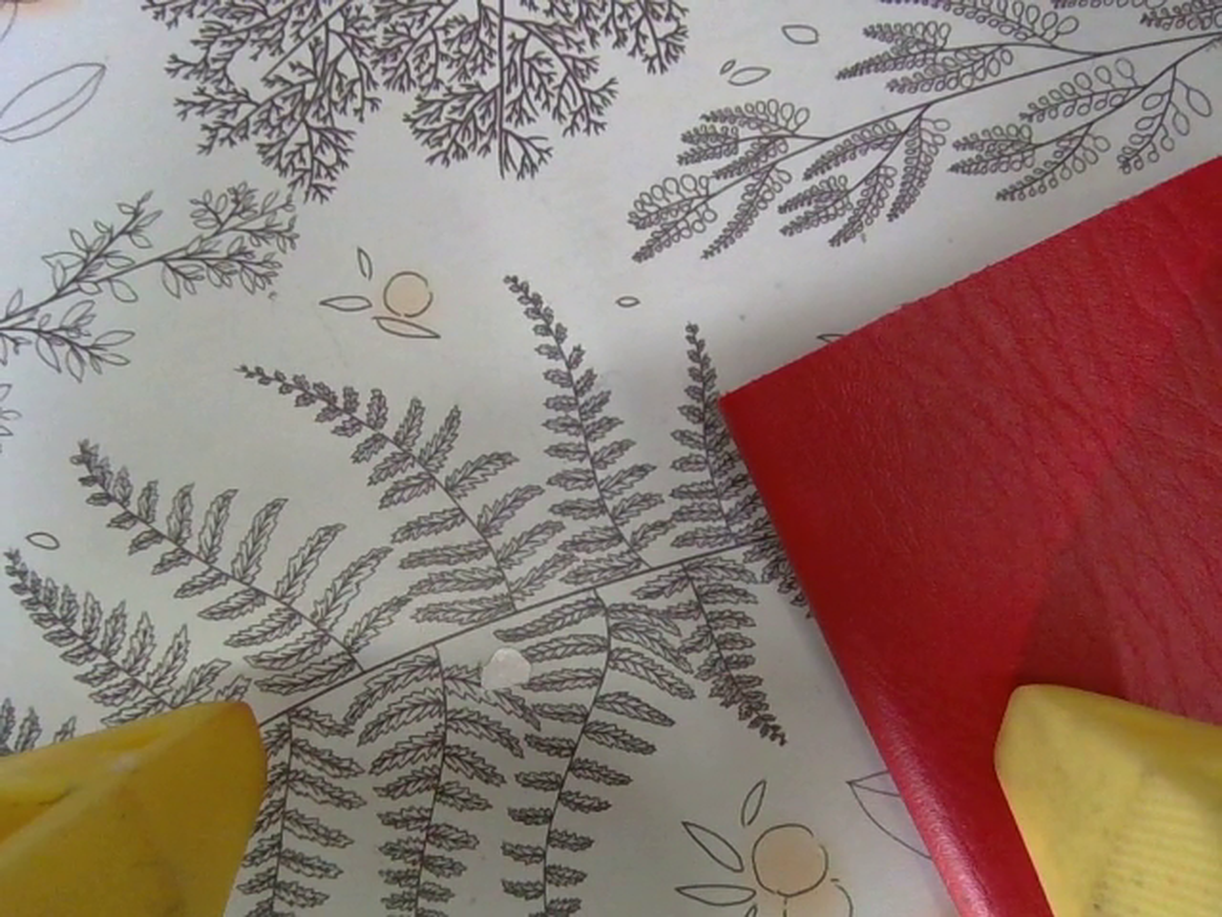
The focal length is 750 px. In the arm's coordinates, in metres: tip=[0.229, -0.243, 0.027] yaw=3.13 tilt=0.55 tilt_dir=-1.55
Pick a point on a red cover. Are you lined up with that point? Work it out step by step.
Red cover: pixel (986, 469)
Going straight down, the gripper lands at: (633, 706)
Error right in the image ≈ 0.046 m
Error up in the image ≈ 0.033 m
Image right, in the arm's axes = (cos(yaw), sin(yaw)) = (cos(3.13), sin(3.13)) = (-1.000, 0.012)
Image up, in the arm's axes = (-sin(yaw), cos(yaw)) = (-0.012, -1.000)
Move = error right × image right + error up × image up = 0.046 × (-1.000, 0.012) + 0.033 × (-0.012, -1.000) = (-0.046, -0.032) m
New position = tip + move = (0.229, -0.243) + (-0.046, -0.032) = (0.183, -0.275) m
Distance to move = √((-0.046)² + (-0.032)²) = 0.056 m
Lined up (within 0.02 m)? 0.056 ≥ 0.02, so no
